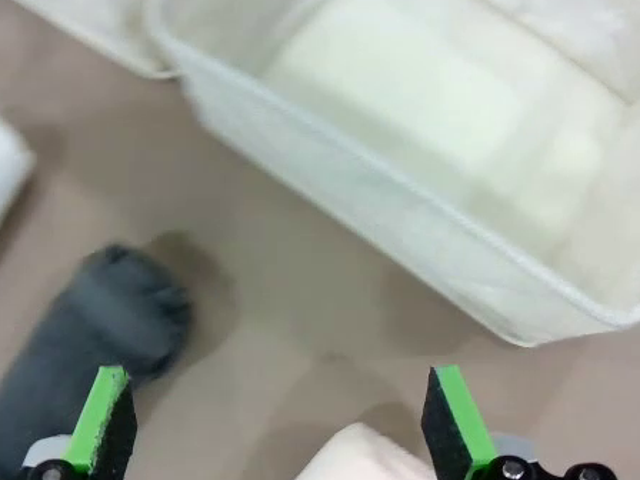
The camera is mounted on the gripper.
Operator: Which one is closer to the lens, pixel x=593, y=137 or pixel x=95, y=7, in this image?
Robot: pixel x=95, y=7
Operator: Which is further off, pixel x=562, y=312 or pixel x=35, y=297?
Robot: pixel x=35, y=297
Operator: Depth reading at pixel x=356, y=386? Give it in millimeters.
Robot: 321 mm
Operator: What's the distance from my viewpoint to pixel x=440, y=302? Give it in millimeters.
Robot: 325 mm
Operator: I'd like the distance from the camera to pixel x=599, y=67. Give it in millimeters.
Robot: 324 mm
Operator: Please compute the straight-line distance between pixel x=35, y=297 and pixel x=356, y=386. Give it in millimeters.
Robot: 241 mm
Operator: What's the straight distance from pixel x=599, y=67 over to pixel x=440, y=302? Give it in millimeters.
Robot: 206 mm
